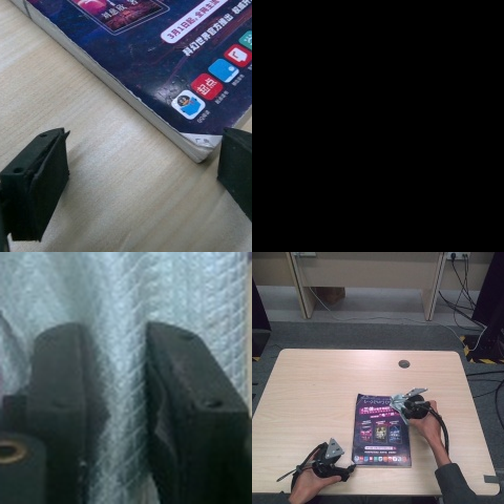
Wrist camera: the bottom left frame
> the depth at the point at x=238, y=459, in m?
0.072 meters
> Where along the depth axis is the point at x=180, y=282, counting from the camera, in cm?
10.4 centimeters
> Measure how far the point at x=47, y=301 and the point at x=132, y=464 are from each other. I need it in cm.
3.3 centimeters
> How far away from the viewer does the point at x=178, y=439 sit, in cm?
7.8 centimeters
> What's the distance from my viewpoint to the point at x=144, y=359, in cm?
9.4 centimeters
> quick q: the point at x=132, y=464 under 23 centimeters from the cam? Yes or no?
yes
